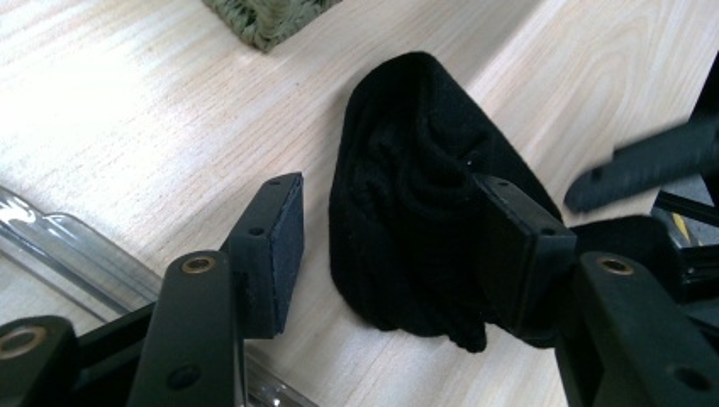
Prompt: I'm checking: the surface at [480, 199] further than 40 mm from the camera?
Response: Yes.

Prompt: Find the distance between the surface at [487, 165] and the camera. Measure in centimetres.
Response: 10.2 cm.

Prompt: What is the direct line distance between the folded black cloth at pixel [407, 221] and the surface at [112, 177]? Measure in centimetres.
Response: 8.6 cm.

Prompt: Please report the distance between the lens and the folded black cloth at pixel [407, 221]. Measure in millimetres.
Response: 109 mm.

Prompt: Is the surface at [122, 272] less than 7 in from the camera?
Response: Yes.

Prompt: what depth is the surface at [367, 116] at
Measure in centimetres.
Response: 12.3 cm.

